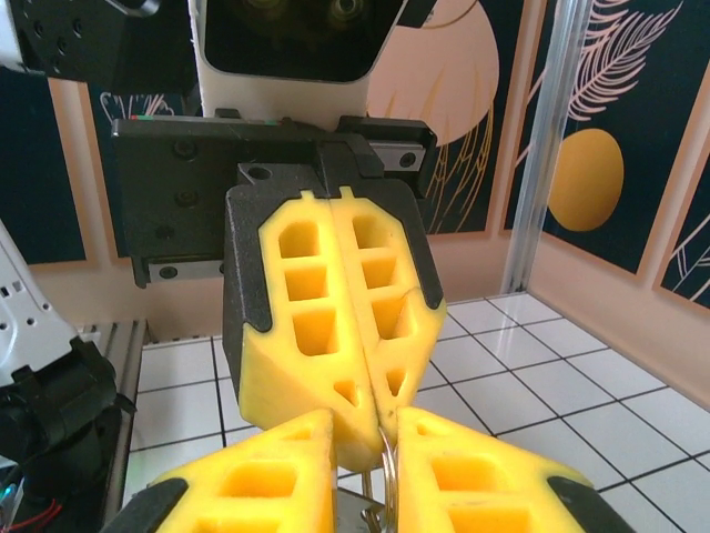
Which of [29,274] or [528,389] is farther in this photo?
[528,389]

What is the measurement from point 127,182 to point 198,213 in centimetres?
2.1

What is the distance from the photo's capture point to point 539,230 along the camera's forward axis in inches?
34.64

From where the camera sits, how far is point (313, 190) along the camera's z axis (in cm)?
11.9

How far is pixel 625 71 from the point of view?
67.6 cm

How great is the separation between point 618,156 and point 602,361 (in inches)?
12.98

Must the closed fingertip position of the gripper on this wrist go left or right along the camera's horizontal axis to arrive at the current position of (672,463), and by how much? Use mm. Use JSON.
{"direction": "right", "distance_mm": 356}

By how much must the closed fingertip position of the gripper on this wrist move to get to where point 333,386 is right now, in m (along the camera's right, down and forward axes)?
(-0.007, -0.009, 0.002)

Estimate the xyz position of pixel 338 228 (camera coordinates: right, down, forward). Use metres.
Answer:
(-0.004, -0.011, 0.113)

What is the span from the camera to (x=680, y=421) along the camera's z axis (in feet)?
1.81

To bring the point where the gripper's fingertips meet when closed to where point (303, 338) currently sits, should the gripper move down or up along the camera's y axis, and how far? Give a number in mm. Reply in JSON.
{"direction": "up", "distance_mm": 19}

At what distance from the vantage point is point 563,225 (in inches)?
32.44

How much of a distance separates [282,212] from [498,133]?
2.551ft

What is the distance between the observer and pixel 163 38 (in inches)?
7.44

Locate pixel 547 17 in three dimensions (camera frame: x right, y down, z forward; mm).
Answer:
(326, -429, 734)

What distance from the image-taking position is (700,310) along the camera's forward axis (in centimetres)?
60.8

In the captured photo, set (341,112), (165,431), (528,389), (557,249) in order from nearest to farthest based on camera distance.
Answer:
(341,112) → (165,431) → (528,389) → (557,249)

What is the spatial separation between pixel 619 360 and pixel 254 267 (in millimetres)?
726

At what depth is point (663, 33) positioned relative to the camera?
618 mm

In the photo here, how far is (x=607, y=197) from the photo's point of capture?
0.73 m

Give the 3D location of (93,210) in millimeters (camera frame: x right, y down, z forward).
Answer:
(-375, -87, 625)

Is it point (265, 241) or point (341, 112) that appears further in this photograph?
point (341, 112)

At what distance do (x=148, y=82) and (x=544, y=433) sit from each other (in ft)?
1.76

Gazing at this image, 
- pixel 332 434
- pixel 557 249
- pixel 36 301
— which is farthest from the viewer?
pixel 557 249

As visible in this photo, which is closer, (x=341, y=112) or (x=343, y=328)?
(x=343, y=328)

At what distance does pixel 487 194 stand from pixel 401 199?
767 mm

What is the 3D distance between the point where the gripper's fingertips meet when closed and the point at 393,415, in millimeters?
8
